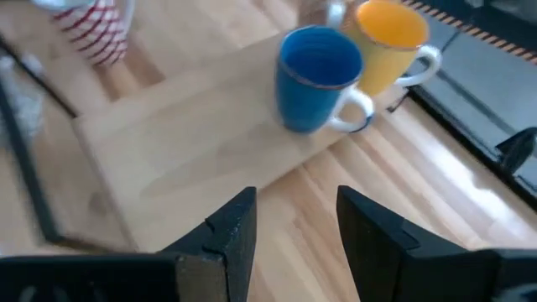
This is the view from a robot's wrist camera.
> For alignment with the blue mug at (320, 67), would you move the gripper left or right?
Right
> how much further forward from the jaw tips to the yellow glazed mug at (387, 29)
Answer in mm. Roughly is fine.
Roughly 268 mm
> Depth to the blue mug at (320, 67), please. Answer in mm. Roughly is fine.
Roughly 308 mm
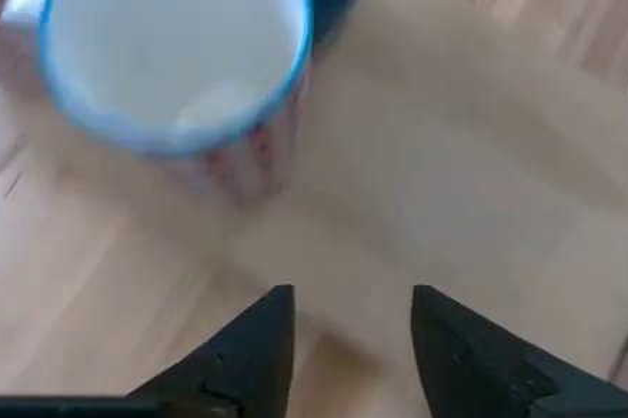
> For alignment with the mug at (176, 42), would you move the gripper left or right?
Left
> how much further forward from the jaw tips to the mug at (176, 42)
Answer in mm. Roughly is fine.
Roughly 57 mm
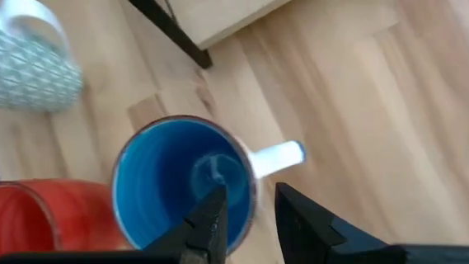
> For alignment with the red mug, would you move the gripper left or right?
Left
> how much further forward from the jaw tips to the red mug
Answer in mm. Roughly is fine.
Roughly 96 mm
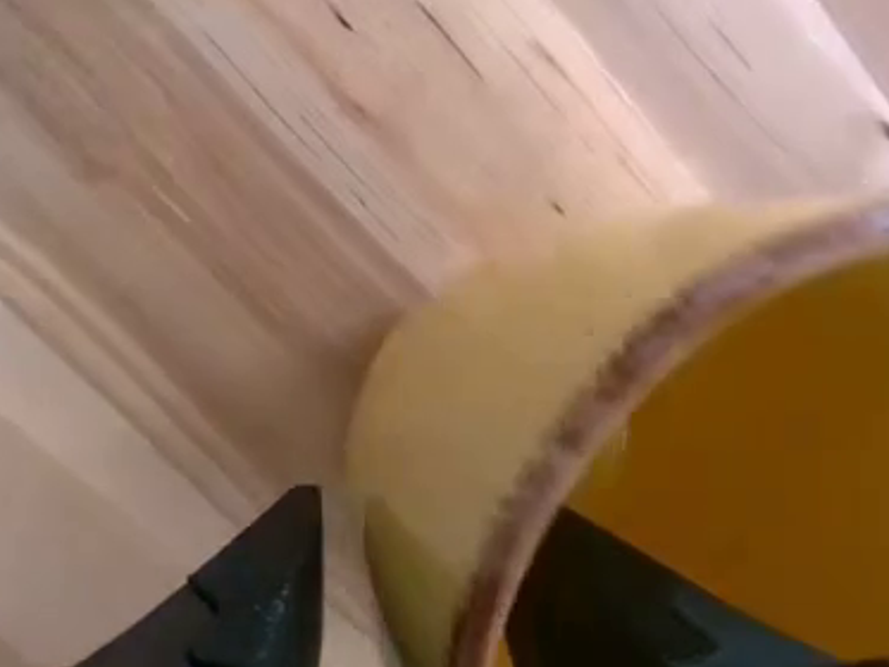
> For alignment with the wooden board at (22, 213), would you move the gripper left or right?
Left
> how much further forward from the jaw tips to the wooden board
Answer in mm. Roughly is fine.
Roughly 52 mm
